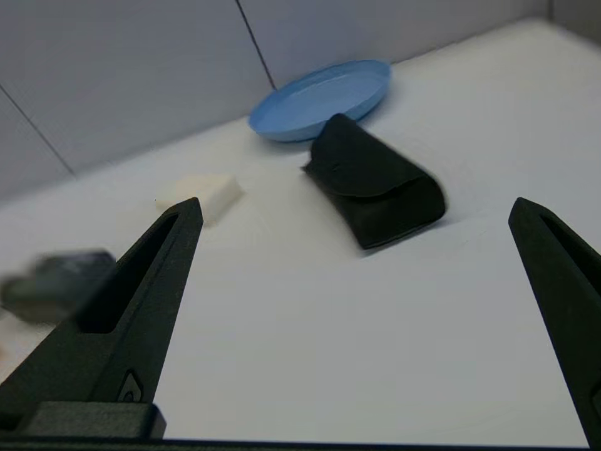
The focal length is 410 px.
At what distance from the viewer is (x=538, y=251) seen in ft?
0.34

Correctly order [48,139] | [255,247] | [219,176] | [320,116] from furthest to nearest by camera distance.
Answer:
[48,139] → [320,116] → [219,176] → [255,247]

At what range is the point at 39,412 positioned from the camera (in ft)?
0.21

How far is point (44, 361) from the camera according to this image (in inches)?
2.86

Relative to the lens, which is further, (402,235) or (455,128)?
(455,128)

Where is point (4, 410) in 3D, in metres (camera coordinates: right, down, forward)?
(-0.046, 0.029, 0.065)

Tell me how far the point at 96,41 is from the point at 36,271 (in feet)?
1.25

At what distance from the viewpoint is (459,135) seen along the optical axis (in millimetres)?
376

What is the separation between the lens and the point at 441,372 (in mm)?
204

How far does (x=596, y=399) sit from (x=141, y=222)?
46.3 centimetres

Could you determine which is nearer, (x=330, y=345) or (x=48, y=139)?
(x=330, y=345)

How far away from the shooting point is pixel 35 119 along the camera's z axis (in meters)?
0.66

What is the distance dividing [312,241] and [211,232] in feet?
0.38

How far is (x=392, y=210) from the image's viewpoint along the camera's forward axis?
0.28 metres

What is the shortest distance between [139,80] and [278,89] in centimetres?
21.1

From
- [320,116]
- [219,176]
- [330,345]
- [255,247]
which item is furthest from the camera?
[320,116]

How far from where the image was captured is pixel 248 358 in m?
0.26

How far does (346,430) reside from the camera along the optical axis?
0.20 metres

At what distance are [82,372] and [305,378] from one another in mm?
176

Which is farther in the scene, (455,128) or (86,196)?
(86,196)

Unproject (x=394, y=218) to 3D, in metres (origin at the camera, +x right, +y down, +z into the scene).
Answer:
(0.067, -0.005, 0.285)

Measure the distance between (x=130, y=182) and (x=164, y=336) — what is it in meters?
0.54

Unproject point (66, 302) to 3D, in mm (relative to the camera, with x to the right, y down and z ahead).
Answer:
(-189, 63, 333)
